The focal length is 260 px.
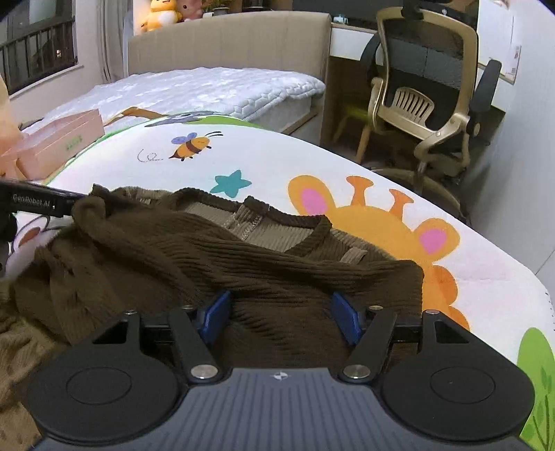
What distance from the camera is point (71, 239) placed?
147 mm

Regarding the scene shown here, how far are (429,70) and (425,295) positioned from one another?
1175 millimetres

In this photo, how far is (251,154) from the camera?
319 millimetres

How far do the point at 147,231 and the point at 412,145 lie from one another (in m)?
1.026

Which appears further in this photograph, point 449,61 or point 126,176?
point 449,61

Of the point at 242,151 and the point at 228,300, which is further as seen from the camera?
the point at 242,151

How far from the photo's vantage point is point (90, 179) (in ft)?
0.937

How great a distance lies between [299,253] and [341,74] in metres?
1.359

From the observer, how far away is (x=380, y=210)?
24.0 centimetres

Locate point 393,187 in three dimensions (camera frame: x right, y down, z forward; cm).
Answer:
(12.9, -5.6, 27.5)

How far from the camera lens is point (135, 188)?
9.75 inches

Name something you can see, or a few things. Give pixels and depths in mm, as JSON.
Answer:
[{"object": "cartoon-print mat", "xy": [264, 156], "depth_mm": 317}, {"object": "office chair", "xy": [434, 97], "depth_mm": 769}, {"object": "dark brown ribbed sweater", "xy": [215, 257], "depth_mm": 147}]

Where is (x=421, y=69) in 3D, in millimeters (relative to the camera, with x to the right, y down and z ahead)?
(629, -748, 863)

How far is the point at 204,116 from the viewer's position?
43.6cm

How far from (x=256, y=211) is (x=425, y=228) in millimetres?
163

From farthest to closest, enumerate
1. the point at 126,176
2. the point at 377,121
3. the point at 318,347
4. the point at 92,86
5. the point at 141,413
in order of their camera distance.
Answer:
the point at 92,86
the point at 377,121
the point at 126,176
the point at 318,347
the point at 141,413

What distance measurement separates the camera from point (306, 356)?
4.44 inches

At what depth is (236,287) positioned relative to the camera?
0.451 feet
